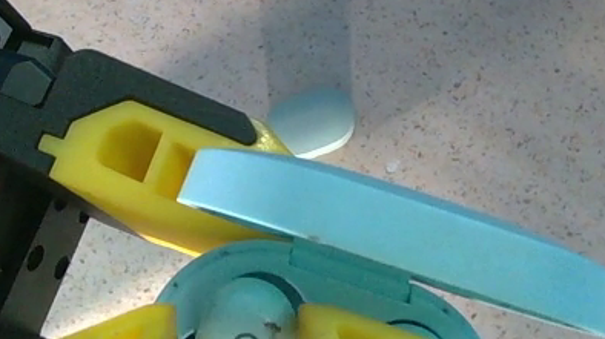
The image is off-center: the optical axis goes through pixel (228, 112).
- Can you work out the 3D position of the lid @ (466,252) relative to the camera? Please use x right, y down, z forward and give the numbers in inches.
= (1.1, 0.6, 2.8)
